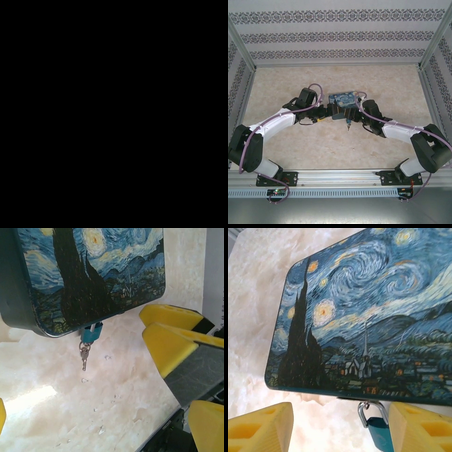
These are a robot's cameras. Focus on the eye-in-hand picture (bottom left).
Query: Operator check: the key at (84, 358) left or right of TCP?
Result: Left.
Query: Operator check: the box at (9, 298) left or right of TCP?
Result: Left.
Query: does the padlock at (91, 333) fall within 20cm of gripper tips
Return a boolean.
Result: True
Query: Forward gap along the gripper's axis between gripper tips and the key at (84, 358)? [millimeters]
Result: About 139mm, forward only.
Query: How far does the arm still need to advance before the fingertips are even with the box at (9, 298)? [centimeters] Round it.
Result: The box at (9, 298) is 6cm ahead.
